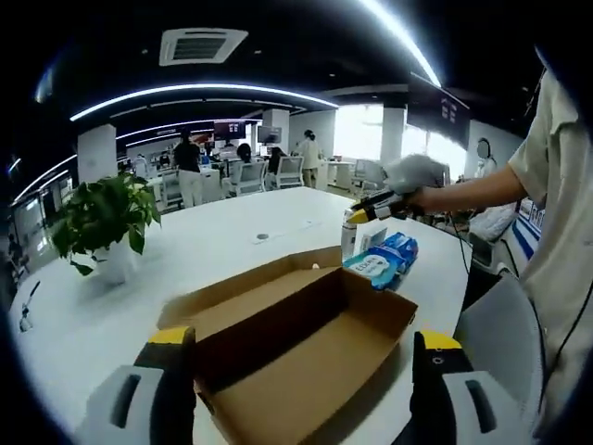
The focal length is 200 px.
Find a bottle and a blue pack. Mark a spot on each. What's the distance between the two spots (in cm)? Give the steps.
Bottle: at (348, 229), depth ≈ 43.3 cm
Blue pack: at (385, 261), depth ≈ 43.6 cm
Offset across the image ≈ 12.0 cm
Depth offset = 43.6 − 43.3 = 0.3 cm
Total distance = √(offset across the image² + depth offset²) = √(12.0² + 0.3²) = 12.0 cm
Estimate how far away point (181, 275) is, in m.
0.423
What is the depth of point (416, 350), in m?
0.084
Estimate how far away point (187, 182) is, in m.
2.278
